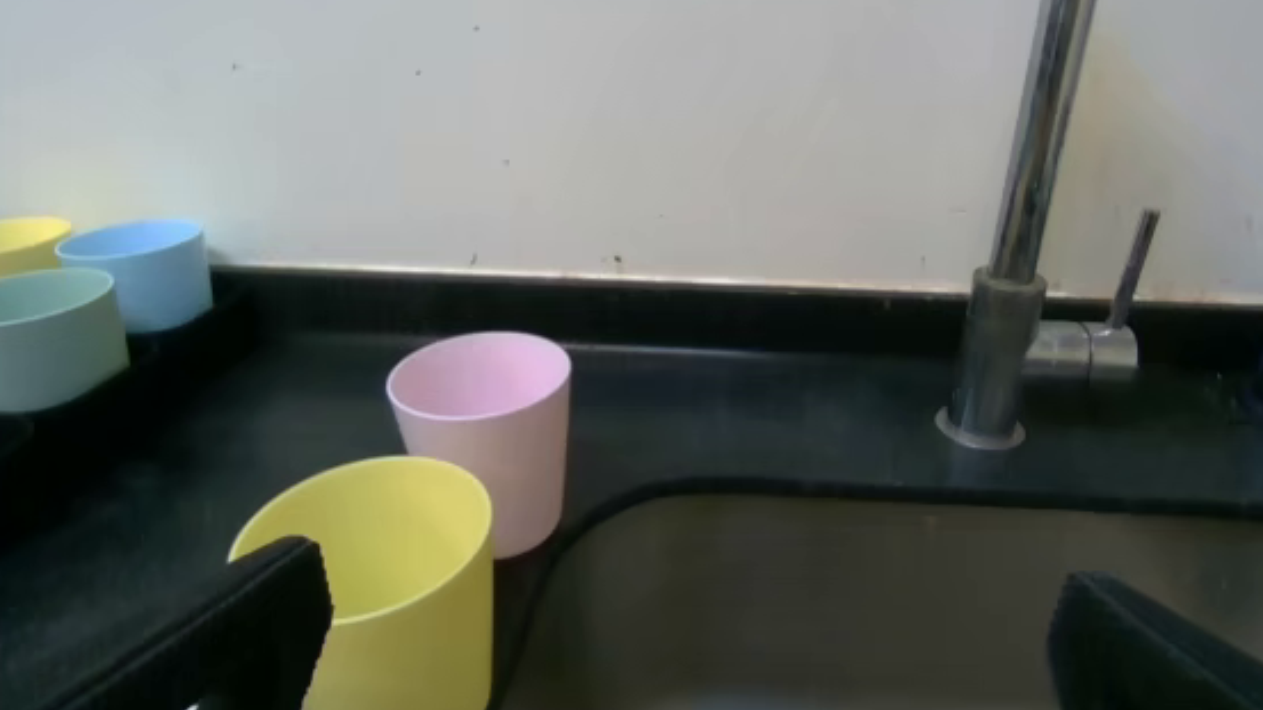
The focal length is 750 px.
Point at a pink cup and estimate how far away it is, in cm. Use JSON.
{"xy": [480, 384], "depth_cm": 35.7}
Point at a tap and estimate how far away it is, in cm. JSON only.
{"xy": [1019, 345], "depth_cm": 40.1}
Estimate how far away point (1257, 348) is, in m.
0.496
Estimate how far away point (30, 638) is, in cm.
30.0
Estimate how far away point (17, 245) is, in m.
0.483
